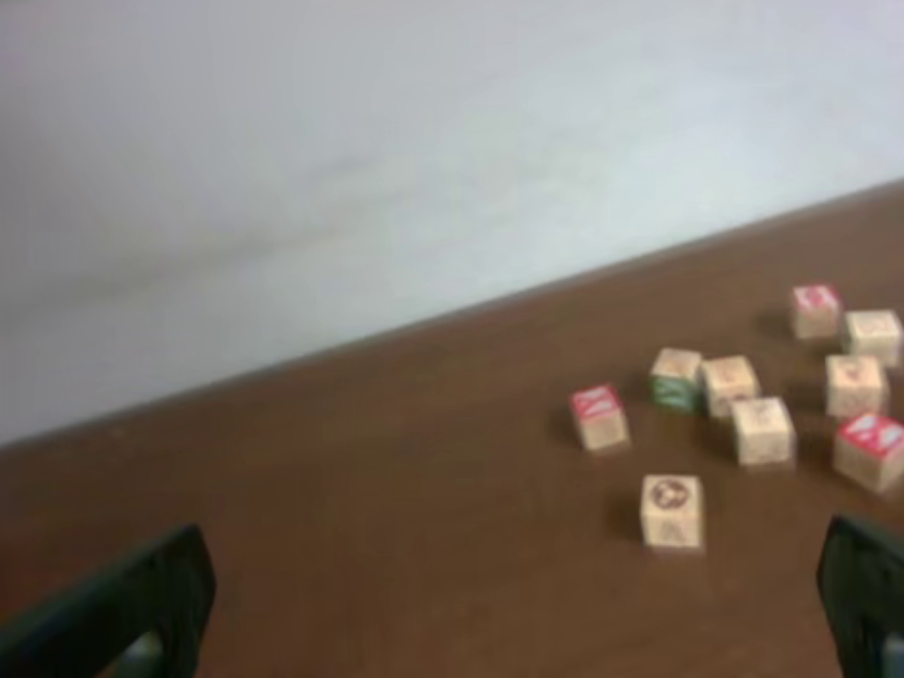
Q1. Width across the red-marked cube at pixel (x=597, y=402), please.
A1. About 33 millimetres

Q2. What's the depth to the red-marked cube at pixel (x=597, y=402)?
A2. About 438 millimetres

